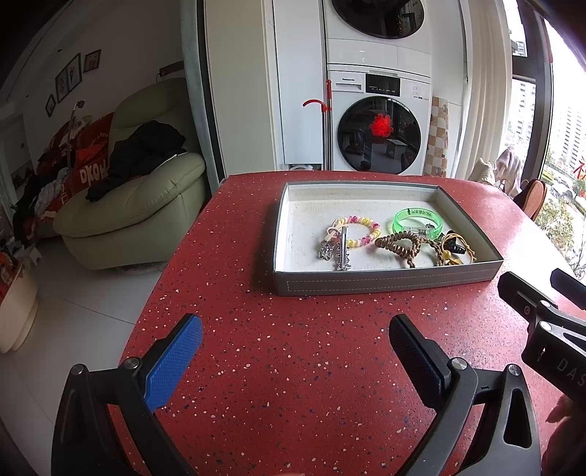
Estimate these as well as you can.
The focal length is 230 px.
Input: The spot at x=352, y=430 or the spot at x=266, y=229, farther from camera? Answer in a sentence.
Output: The spot at x=266, y=229 is the farther one.
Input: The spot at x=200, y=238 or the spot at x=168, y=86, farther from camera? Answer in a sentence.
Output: The spot at x=168, y=86 is the farther one.
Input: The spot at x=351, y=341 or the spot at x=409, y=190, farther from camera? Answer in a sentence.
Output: The spot at x=409, y=190 is the farther one.
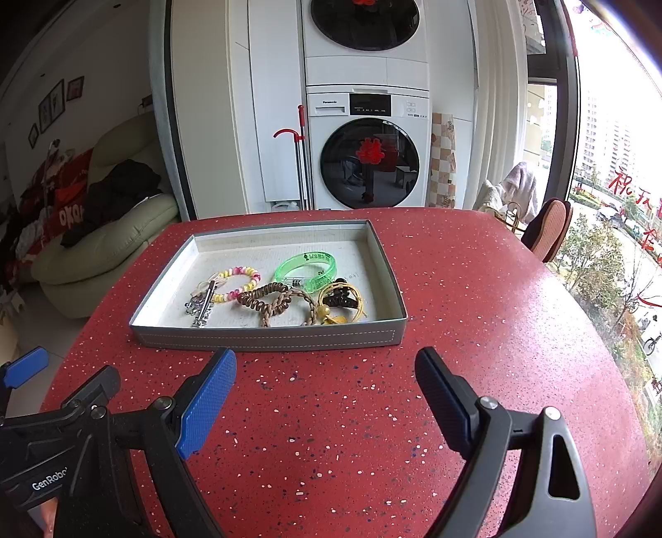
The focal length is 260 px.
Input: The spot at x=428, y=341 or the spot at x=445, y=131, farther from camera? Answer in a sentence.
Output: The spot at x=445, y=131 is the farther one.
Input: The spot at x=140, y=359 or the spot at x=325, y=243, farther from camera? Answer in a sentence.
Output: The spot at x=325, y=243 is the farther one.
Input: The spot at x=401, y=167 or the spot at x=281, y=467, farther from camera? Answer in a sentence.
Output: The spot at x=401, y=167 is the farther one.
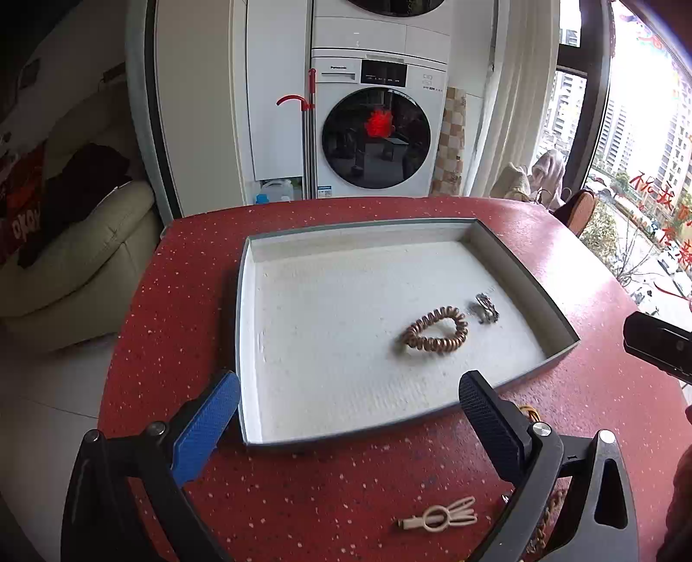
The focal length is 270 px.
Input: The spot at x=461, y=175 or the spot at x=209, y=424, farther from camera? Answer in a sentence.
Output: The spot at x=461, y=175 is the farther one.
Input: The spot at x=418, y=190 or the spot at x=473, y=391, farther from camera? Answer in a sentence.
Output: The spot at x=418, y=190 is the farther one.
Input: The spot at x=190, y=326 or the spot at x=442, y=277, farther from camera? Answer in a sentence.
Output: The spot at x=442, y=277 is the farther one.
